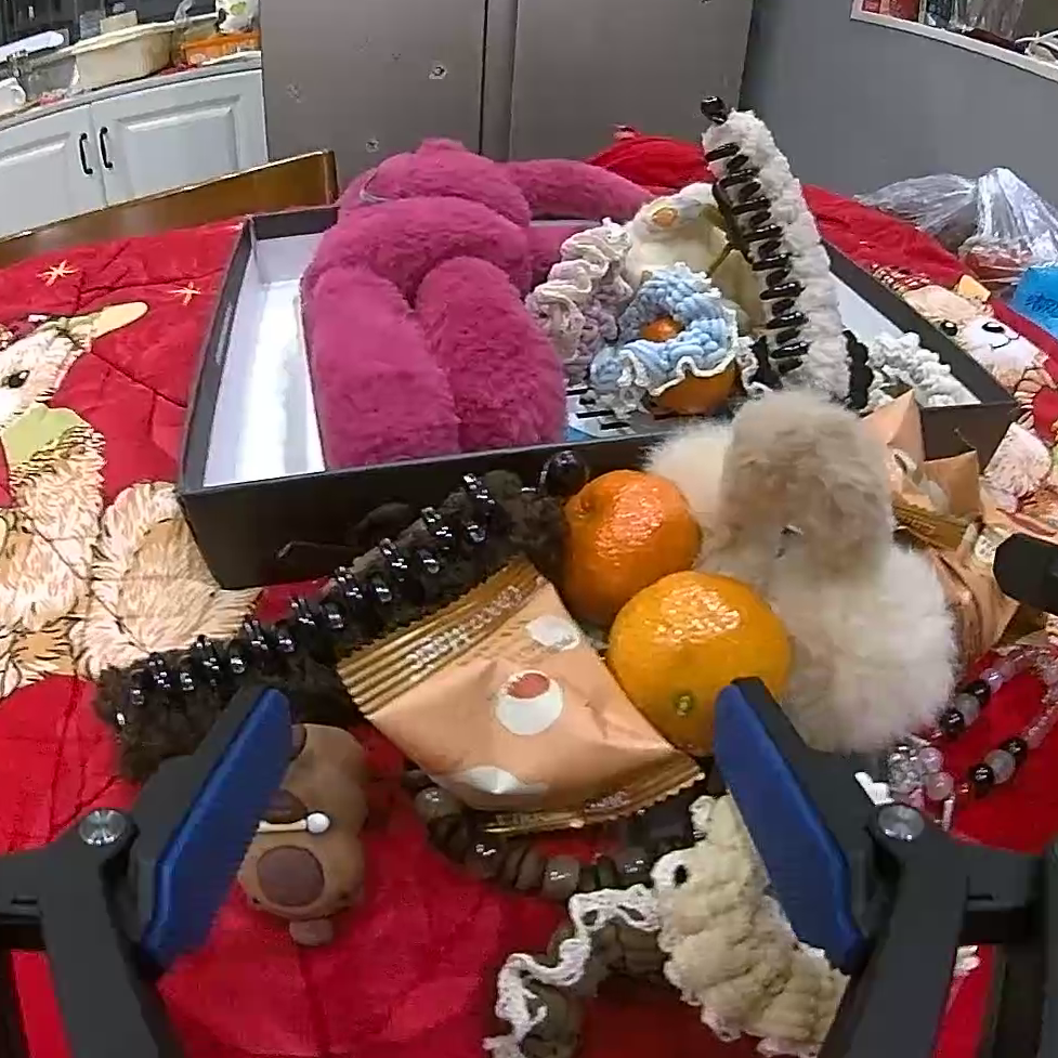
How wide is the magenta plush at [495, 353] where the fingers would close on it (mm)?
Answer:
32 mm
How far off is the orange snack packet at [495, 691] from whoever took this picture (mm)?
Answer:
Close to 120 mm.
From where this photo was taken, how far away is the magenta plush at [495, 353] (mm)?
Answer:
That's 189 mm.
